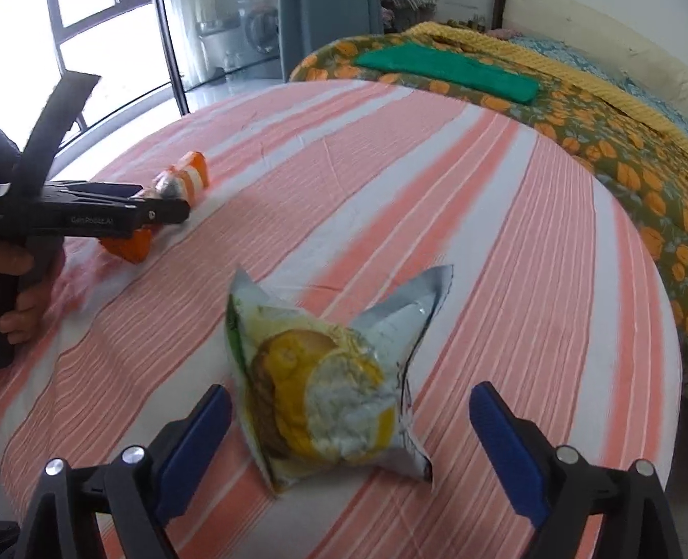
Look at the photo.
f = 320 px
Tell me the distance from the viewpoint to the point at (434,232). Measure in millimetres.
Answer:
approx. 209 millimetres
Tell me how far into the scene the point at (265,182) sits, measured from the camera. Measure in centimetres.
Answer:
approx. 25.5 centimetres
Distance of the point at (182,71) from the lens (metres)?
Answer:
approx. 2.212 metres
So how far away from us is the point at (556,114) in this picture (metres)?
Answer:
approx. 0.390 metres
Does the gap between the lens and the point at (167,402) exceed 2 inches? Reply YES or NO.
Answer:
YES
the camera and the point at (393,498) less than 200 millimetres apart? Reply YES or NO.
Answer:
YES
